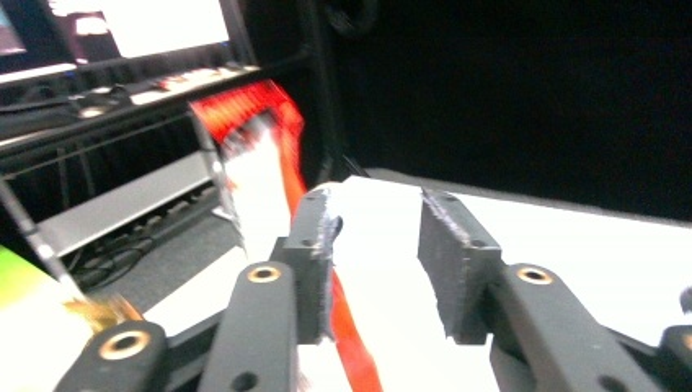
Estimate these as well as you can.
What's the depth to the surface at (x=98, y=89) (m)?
1.465
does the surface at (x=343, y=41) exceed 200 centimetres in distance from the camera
No
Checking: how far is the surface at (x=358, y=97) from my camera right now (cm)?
152.1
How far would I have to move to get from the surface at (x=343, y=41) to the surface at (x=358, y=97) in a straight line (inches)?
9.0
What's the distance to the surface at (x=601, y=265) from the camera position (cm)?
33.9
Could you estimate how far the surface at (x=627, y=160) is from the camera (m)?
1.056
